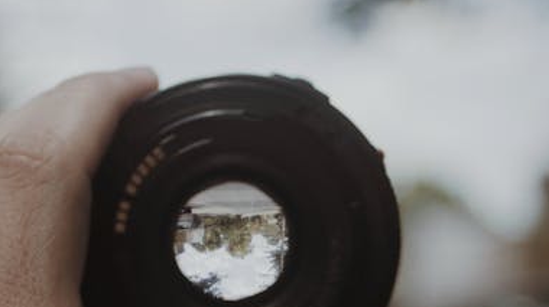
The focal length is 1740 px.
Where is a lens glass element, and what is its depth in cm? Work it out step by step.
Location: (231, 241)
Edge pixels: (228, 183), (234, 300)
Size in the image = √((234 - 228)² + (300 - 183)²) = 117 px
True size ≈ 2.4 cm
Depth = focal length × true size / size in the image = 1740 × 2.4 / 117 = 35.7 cm
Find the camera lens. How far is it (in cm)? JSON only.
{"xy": [239, 239], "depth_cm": 36.1}
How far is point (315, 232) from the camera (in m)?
0.357
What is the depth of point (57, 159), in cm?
30.9
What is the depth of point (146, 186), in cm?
34.7
